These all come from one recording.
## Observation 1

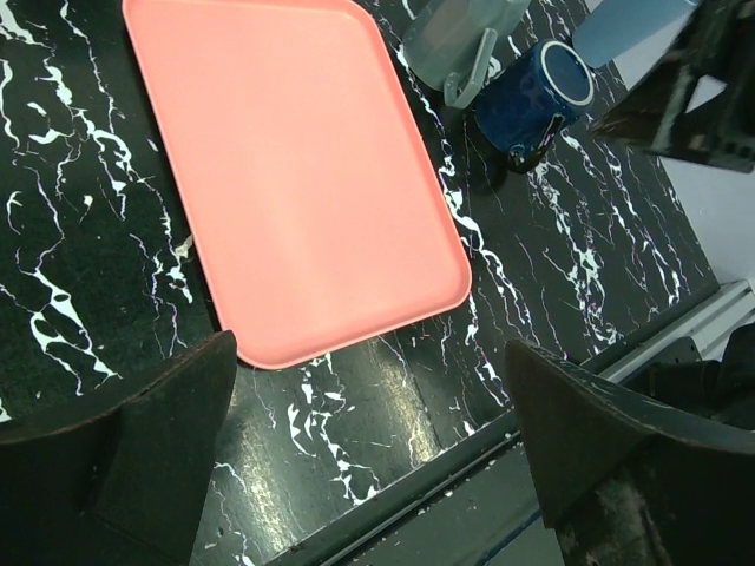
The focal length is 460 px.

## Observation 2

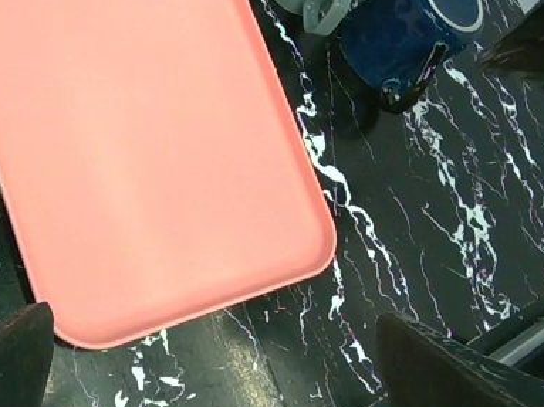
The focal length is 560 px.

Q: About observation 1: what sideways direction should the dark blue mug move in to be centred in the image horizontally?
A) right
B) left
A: B)
